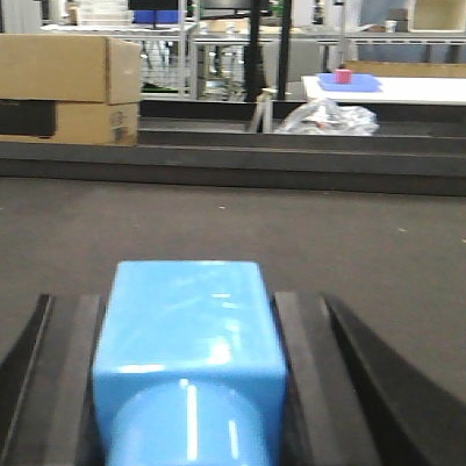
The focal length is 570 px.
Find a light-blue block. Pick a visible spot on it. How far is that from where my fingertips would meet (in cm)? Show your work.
Where the fingertips would meet: pixel (184, 322), depth ≈ 12.0 cm
Light-blue block: pixel (188, 372), depth ≈ 8.7 cm
Ahead = object depth - fingertip depth = 8.7 - 12.0 = -3.3 cm
Right of the fingertips ≈ 0.1 cm
Down from the fingertips ≈ -0.1 cm
Total distance = sqrt(ahead^2 + right^2 + down^2) = sqrt((-3.3)^2 + 0.1^2 + (-0.1)^2) = 3.3 cm
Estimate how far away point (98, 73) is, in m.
1.113
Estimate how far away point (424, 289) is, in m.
0.749
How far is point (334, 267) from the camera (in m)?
0.809
